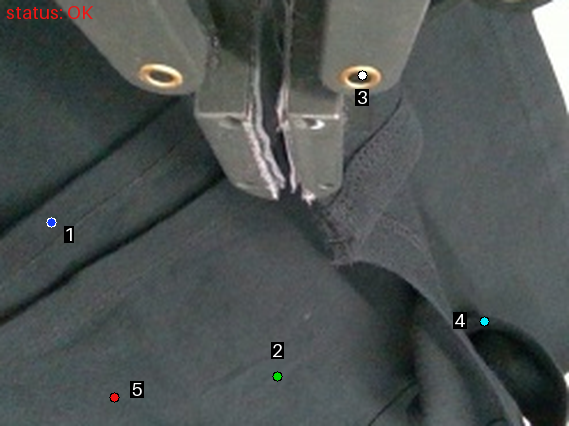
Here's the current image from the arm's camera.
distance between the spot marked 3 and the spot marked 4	7.7 inches
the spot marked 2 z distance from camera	8.7 inches
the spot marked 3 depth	2.7 inches
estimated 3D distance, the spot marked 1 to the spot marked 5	3.1 inches
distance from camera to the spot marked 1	6.2 inches
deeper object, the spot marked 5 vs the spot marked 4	The spot marked 4
